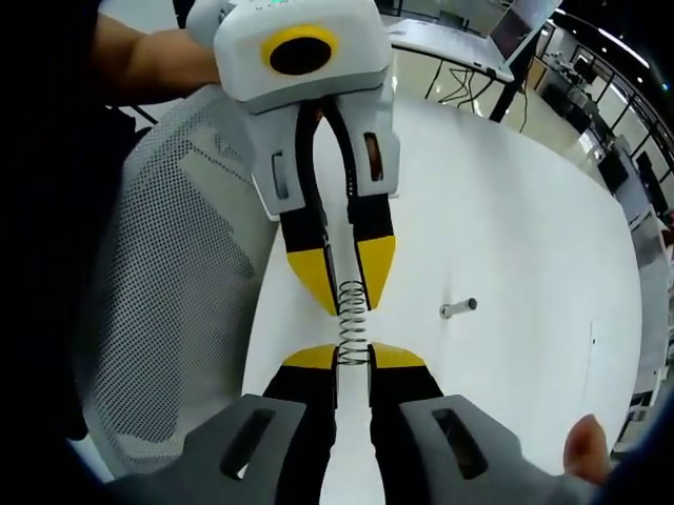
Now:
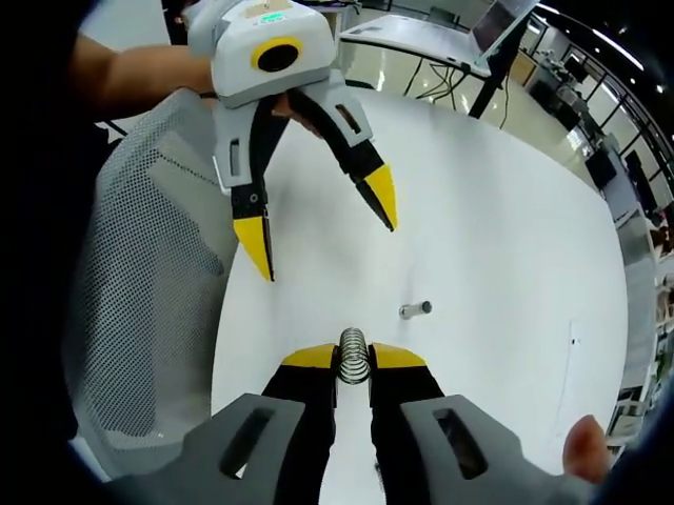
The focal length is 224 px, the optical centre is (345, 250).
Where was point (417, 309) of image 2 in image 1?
[461, 307]
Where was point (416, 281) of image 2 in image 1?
[453, 281]
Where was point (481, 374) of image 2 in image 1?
[512, 372]
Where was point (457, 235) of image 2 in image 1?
[488, 237]
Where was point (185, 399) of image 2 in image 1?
[212, 404]
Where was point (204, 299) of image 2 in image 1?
[236, 300]
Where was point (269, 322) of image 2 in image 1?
[307, 324]
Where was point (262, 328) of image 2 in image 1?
[301, 330]
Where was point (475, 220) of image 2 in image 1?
[504, 222]
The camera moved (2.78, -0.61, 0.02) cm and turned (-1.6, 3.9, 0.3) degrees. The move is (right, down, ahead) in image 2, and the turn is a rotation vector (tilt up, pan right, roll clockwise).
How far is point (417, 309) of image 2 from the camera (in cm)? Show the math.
Same point in image 1: (461, 307)
Lens distortion: too large to triangulate
Estimated depth ≈ 18.7 cm
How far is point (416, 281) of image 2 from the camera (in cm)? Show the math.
Same point in image 1: (453, 281)
Lens distortion: too large to triangulate
Estimated depth ≈ 24.8 cm
